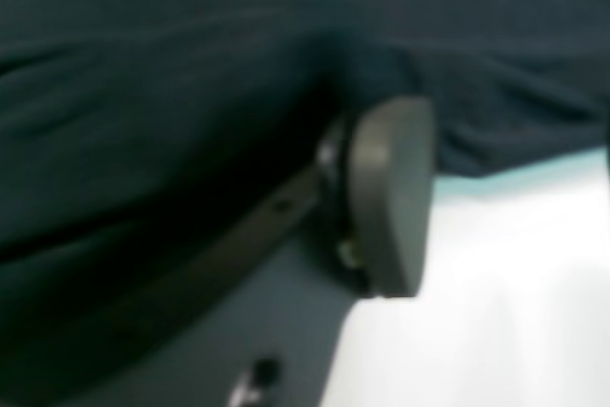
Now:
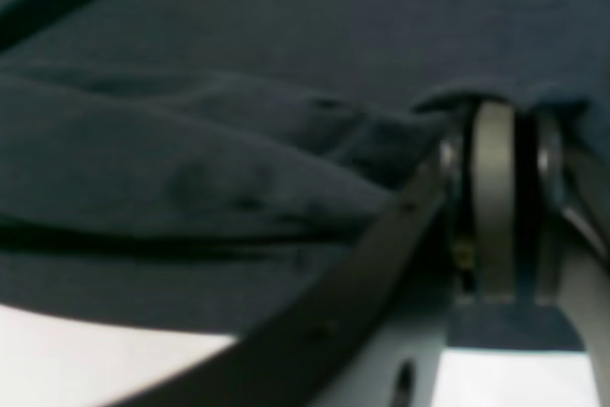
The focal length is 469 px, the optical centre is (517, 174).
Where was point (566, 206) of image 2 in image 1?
on the gripper
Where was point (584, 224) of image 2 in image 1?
on the gripper
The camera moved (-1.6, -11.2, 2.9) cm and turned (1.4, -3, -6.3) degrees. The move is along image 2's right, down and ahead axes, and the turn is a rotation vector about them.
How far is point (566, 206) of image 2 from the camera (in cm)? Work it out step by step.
In image 1: it moves with the camera, so can't triangulate
Estimated depth ≈ 8.9 cm
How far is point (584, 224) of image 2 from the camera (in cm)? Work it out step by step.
In image 1: it moves with the camera, so can't triangulate
Estimated depth ≈ 8.3 cm
